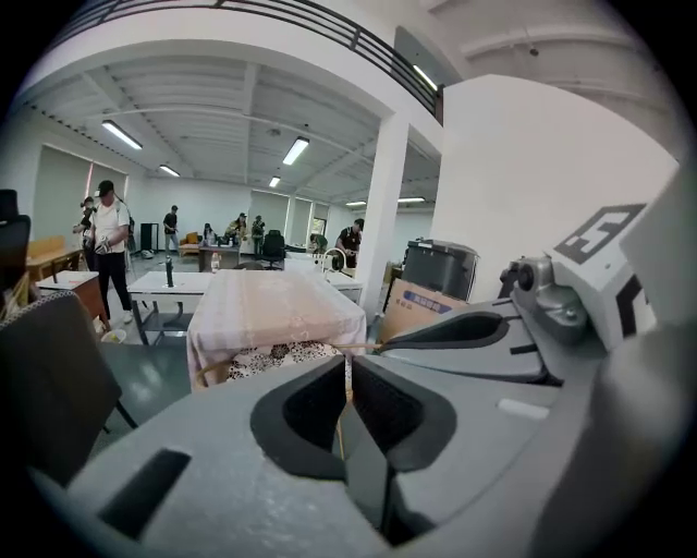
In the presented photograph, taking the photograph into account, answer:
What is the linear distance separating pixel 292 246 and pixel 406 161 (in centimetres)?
395.0

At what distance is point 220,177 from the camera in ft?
12.365

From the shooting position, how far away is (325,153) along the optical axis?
286.2 cm

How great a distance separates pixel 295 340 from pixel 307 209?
204.93 inches

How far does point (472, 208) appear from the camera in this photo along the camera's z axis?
1560mm

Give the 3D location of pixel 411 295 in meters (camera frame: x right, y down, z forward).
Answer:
(0.476, 0.155, 1.208)

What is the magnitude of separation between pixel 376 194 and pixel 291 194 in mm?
4264

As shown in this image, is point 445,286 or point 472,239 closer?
point 445,286

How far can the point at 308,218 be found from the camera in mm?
5081

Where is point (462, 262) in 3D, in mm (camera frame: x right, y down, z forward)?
(888, -106, 1138)

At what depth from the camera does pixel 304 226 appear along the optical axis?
16.671 feet

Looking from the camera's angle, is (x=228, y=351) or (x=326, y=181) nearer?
(x=228, y=351)

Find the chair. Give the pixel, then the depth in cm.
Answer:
(273, 355), 56.4 cm

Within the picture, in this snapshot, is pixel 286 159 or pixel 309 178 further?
pixel 309 178

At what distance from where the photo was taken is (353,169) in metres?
3.502

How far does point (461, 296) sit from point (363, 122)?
2.491 meters

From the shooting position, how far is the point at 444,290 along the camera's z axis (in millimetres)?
1203

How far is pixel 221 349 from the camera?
37.8 cm
